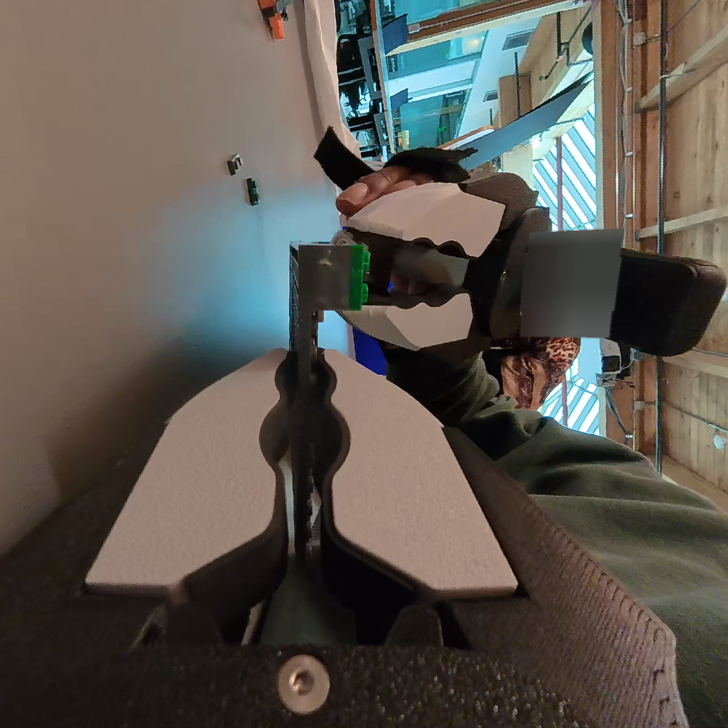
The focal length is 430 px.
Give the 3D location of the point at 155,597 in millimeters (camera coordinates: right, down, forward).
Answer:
(-30, 33, 56)

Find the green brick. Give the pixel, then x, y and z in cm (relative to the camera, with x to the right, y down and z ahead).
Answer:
(359, 276), at (-0.2, -2.1, 10.9)

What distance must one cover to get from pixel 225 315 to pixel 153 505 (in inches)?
6.89

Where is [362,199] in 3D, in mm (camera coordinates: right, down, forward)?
(-3, -76, 208)

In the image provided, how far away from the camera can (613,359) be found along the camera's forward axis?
4.632 metres

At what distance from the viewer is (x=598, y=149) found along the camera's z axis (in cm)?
506.7

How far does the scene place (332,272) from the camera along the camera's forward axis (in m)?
0.108

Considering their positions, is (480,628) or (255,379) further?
(255,379)

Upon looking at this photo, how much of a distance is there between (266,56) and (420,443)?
1.325ft

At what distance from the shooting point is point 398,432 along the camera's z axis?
0.311 feet

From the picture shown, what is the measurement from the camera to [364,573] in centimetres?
6.7

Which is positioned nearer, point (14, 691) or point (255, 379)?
point (14, 691)

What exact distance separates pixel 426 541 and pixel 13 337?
4.30 inches

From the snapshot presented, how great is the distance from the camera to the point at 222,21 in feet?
0.901

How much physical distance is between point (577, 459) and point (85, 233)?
410 millimetres

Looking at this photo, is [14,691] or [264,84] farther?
[264,84]

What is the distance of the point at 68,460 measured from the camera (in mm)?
113

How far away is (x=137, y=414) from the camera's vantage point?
14.6 centimetres
